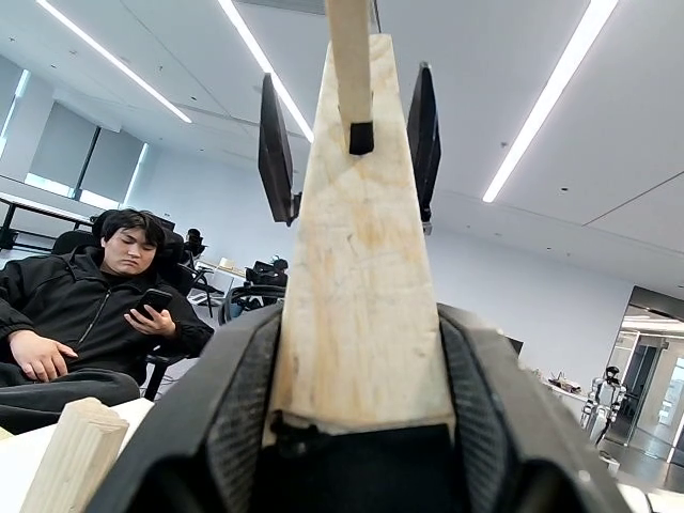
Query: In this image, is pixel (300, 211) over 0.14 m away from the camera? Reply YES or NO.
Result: NO.
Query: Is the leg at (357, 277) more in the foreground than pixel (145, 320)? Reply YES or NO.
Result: YES.
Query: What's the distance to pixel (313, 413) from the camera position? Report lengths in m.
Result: Around 0.070 m.
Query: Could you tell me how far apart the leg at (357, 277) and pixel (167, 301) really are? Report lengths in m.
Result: Around 1.196 m.
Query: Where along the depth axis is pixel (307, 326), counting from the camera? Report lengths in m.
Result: Around 0.078 m.
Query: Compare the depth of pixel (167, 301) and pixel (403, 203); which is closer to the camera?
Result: Pixel (403, 203).
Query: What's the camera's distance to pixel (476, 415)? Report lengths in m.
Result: Around 0.057 m.
